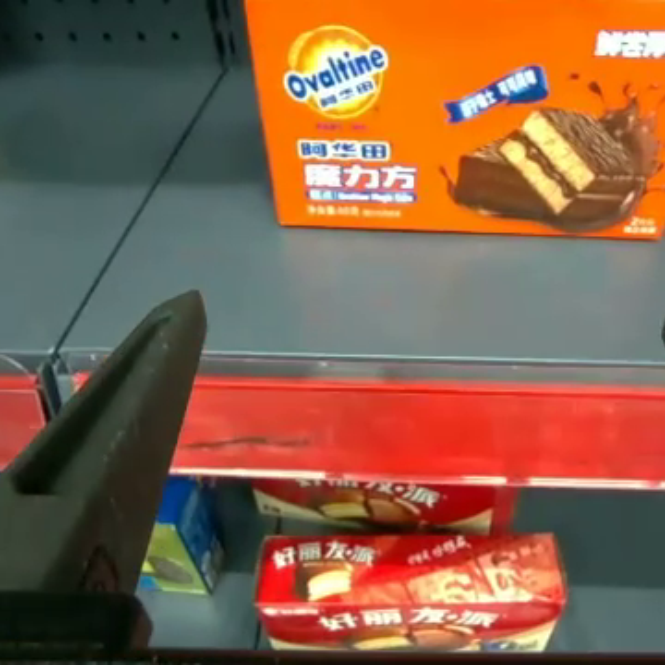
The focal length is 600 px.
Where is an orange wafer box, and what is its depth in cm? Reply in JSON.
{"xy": [475, 117], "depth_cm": 25.3}
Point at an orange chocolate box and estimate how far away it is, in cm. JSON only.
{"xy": [422, 592], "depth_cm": 50.2}
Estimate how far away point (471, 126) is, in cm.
25.6
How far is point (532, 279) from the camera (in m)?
0.265
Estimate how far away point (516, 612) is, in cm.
50.2
